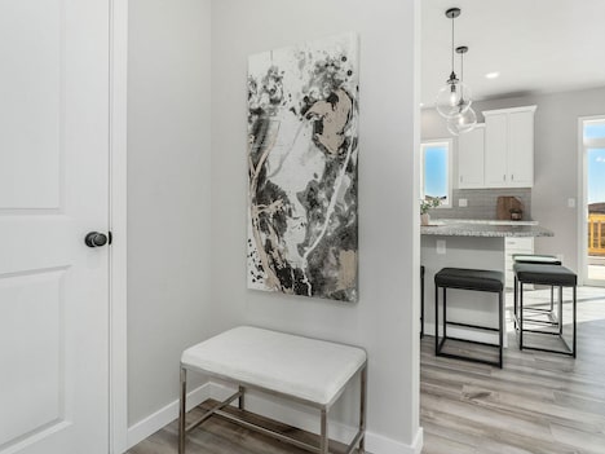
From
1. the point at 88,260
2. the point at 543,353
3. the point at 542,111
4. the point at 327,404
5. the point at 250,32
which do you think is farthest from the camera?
the point at 542,111

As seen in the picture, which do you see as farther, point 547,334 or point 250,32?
point 547,334

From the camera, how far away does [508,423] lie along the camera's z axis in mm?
1702

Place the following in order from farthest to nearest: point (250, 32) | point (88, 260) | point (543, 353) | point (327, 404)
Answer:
point (543, 353), point (250, 32), point (88, 260), point (327, 404)

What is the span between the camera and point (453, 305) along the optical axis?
284 cm

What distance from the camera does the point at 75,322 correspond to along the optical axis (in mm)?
1532

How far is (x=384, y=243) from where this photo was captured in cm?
151

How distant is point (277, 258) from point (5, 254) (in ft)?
3.31

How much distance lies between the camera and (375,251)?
60.6 inches

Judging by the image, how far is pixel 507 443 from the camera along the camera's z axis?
1563mm

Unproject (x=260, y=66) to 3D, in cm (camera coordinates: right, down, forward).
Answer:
(-21, -83, 178)

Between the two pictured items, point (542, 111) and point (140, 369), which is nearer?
point (140, 369)

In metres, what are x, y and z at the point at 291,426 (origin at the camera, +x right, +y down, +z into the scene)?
(-0.04, 1.00, 1.80)

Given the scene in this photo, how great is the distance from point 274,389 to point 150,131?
4.27ft

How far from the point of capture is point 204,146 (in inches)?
78.7

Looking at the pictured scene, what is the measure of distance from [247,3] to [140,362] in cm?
190

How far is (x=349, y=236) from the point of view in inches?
61.8

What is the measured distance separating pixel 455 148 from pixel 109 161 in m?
5.13

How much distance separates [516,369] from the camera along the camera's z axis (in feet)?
7.48

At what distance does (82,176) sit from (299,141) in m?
0.92

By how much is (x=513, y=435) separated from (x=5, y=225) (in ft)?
7.64

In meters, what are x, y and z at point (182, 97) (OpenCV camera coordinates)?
(-0.61, -0.68, 1.87)
